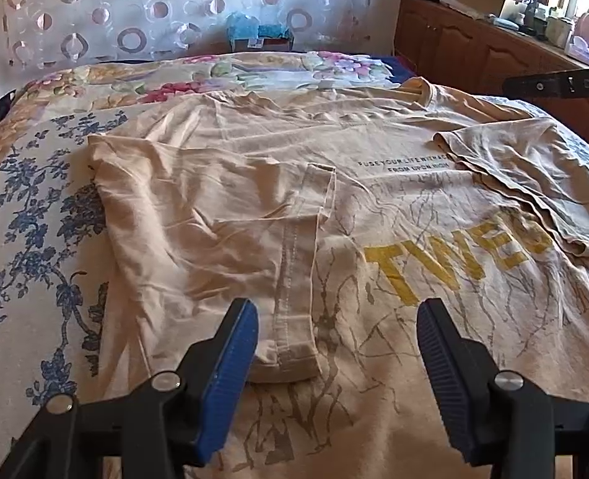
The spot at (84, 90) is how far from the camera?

102.4 centimeters

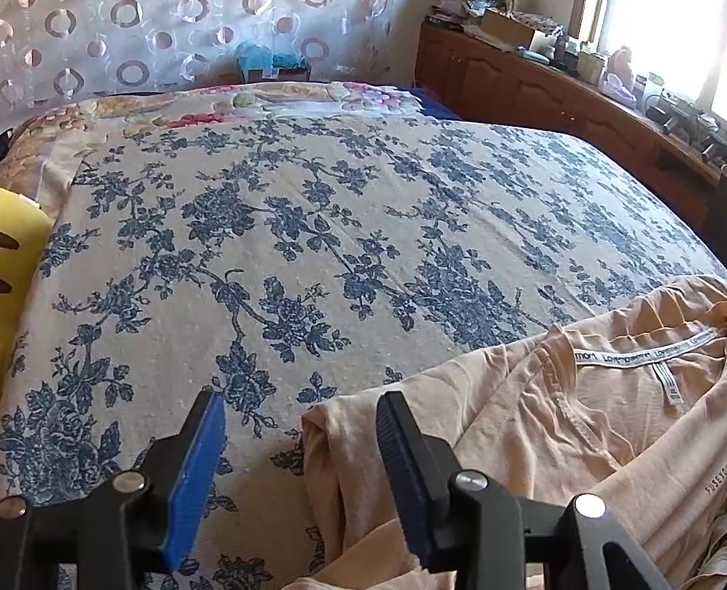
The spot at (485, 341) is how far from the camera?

21.9 centimeters

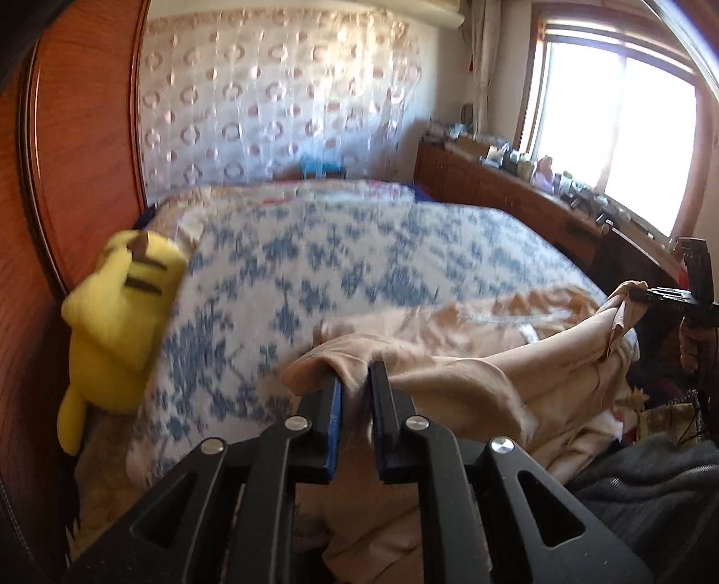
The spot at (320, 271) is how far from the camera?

32.3 centimeters

